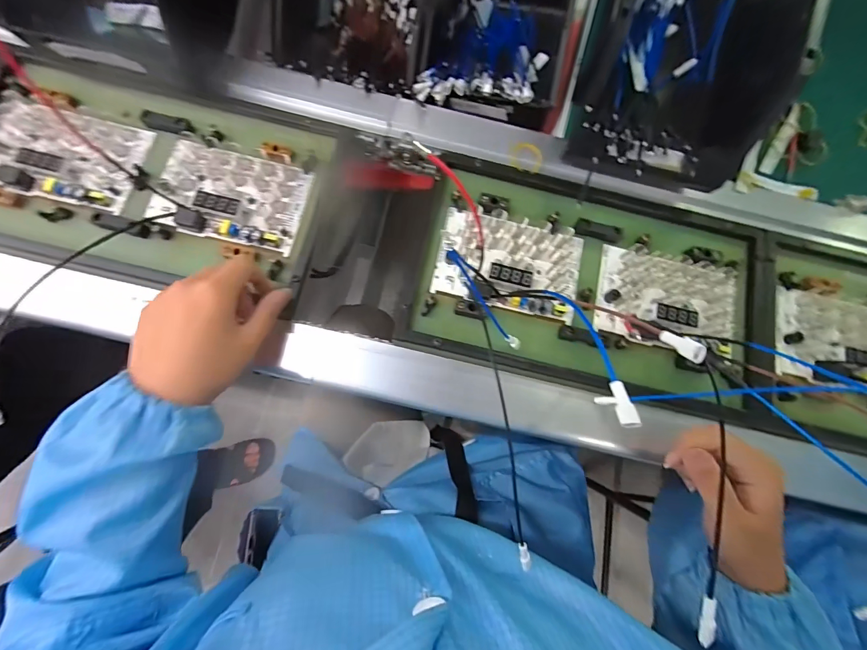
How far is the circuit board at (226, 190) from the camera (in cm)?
35.4
